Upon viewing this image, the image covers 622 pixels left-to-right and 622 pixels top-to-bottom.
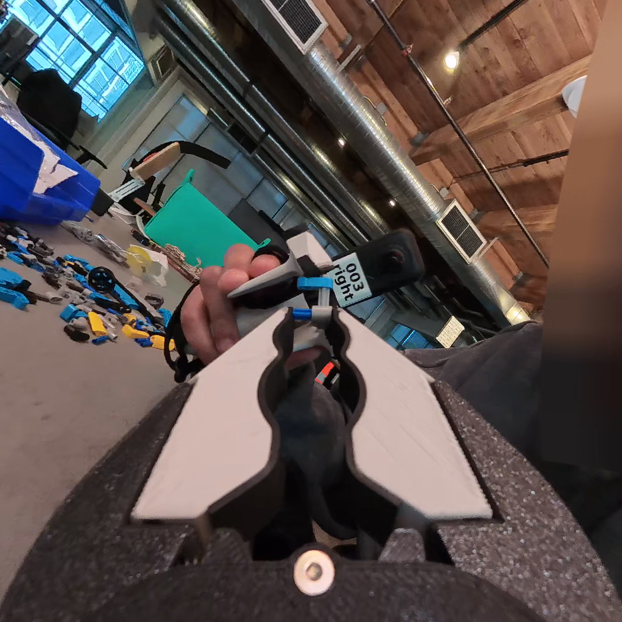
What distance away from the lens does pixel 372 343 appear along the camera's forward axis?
0.110 m

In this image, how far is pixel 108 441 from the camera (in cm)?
23.3

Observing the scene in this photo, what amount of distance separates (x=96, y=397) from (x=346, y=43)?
4.623 metres

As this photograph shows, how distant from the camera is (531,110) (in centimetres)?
273.6

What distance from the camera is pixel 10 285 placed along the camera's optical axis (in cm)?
31.8

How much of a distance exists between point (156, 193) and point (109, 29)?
9.174ft

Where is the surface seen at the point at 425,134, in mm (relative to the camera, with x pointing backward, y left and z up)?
(-4296, -1346, 1998)

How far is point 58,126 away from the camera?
113.06 inches

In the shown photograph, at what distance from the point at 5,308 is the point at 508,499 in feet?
1.196

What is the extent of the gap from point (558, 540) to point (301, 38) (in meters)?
3.958

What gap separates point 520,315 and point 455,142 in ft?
7.644

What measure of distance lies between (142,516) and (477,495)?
6.2 cm

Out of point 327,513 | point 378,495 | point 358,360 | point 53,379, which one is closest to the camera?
point 378,495

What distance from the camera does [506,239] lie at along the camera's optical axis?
4.502 metres

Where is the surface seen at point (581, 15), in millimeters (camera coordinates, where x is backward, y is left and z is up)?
(-2421, -1740, 1860)

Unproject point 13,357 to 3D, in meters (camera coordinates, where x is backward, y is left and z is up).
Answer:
(-0.243, 0.203, -0.035)

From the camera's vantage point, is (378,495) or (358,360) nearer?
(378,495)

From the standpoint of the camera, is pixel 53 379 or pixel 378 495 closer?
pixel 378 495

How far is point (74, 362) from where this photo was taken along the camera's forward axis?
29.1 centimetres

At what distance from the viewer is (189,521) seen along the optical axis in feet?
0.194

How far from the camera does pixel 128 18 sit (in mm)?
5050

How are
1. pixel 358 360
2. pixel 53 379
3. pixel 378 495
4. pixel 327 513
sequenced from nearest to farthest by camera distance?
pixel 378 495
pixel 358 360
pixel 53 379
pixel 327 513
